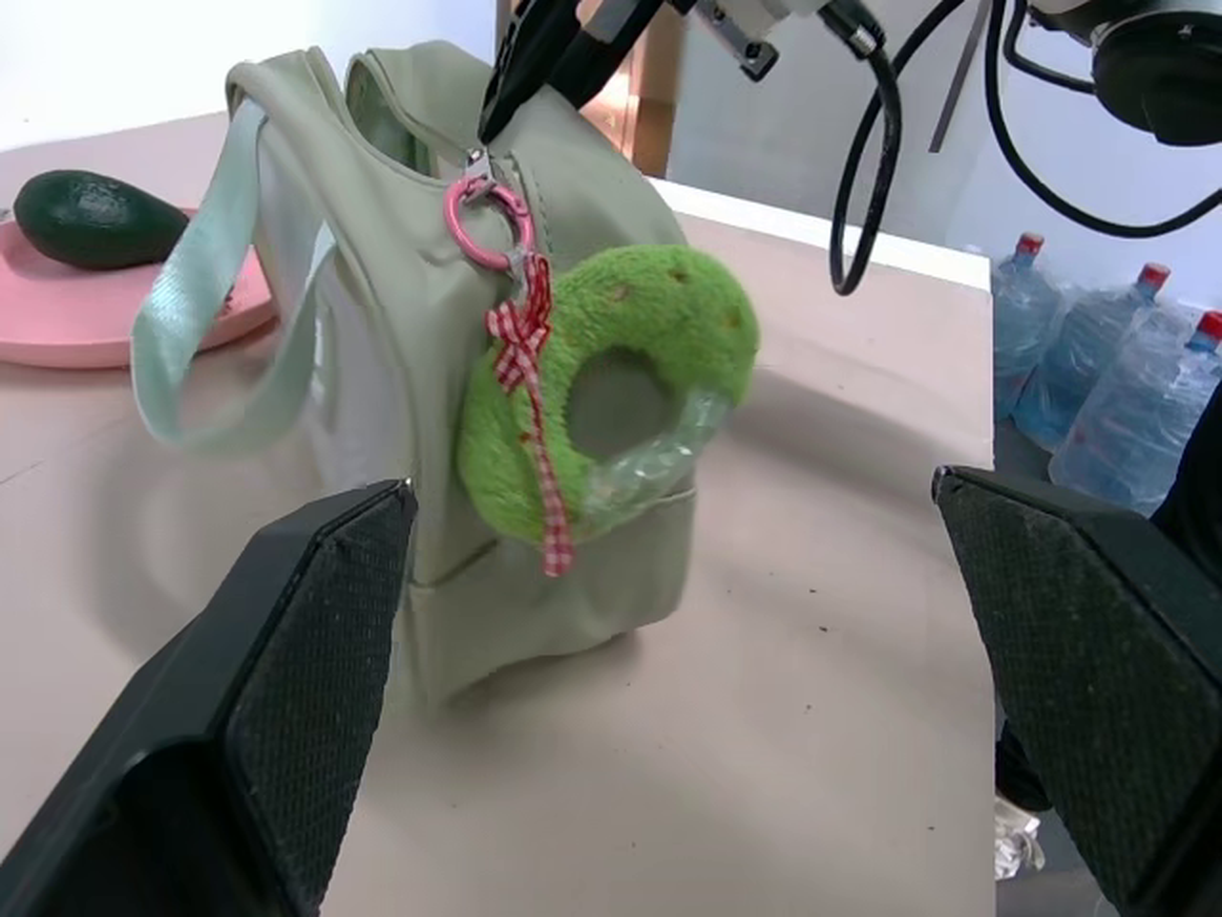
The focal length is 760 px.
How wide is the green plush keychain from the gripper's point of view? 51 millimeters
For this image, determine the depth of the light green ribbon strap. 229 millimeters
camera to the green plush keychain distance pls 174 millimeters
